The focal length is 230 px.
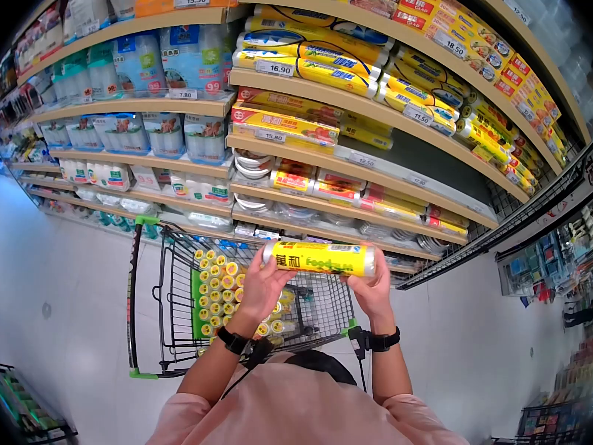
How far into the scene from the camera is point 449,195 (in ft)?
2.380

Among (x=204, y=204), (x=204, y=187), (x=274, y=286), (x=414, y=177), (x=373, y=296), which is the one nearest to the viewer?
(x=373, y=296)

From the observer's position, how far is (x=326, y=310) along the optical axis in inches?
42.13

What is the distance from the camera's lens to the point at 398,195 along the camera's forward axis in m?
0.862

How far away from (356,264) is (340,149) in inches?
17.85

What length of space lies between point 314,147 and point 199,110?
1.213 feet

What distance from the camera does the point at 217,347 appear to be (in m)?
0.358

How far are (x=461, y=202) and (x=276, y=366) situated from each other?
86.0 cm

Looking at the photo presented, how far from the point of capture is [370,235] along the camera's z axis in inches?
42.55

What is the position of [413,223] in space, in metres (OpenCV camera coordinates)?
(0.521, 0.000, 0.934)

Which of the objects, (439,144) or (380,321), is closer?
(380,321)

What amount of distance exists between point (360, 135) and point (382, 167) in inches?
5.72

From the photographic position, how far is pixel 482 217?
0.764 meters

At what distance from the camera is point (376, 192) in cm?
87.0

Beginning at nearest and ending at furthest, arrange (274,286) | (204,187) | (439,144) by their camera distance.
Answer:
(274,286)
(439,144)
(204,187)

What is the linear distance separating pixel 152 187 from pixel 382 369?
116.5 centimetres

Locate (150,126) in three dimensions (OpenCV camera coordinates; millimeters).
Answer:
(-506, -336, 627)

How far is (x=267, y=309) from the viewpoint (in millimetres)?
422

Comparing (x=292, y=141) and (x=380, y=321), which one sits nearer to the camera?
(x=380, y=321)

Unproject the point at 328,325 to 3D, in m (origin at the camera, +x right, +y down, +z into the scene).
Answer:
(0.158, 0.507, 1.041)

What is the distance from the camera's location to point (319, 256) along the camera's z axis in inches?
15.32

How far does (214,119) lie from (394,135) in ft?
2.014

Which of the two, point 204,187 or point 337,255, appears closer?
point 337,255
